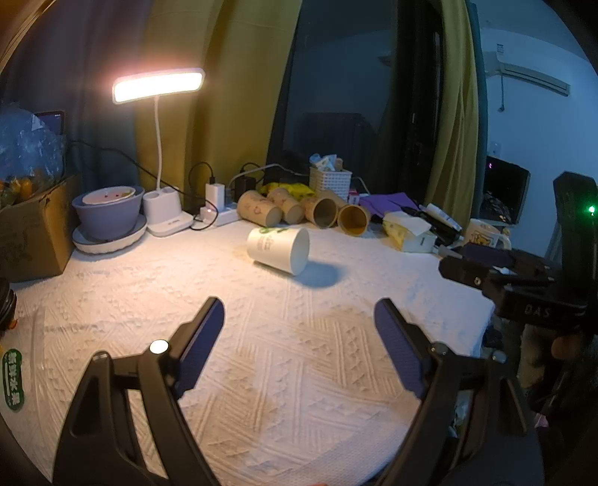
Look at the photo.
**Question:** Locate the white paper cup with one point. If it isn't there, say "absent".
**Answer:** (278, 249)

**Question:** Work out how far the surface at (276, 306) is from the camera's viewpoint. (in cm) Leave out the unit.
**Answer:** 27.7

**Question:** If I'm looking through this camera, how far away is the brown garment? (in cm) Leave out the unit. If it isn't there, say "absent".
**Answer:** absent

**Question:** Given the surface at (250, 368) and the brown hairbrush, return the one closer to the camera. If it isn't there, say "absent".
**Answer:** absent

